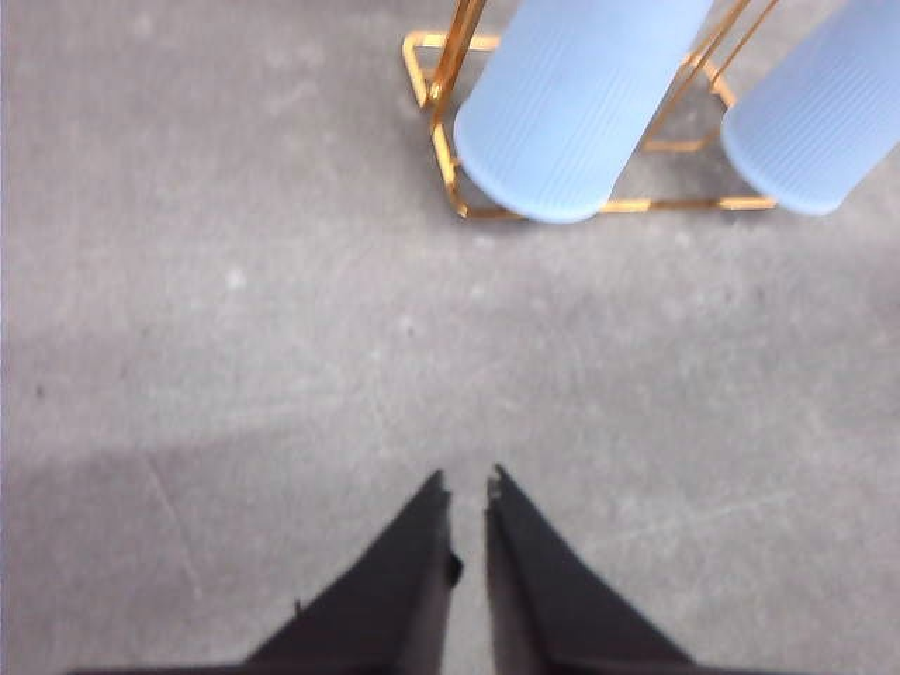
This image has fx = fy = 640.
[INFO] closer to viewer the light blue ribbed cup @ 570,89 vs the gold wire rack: the light blue ribbed cup
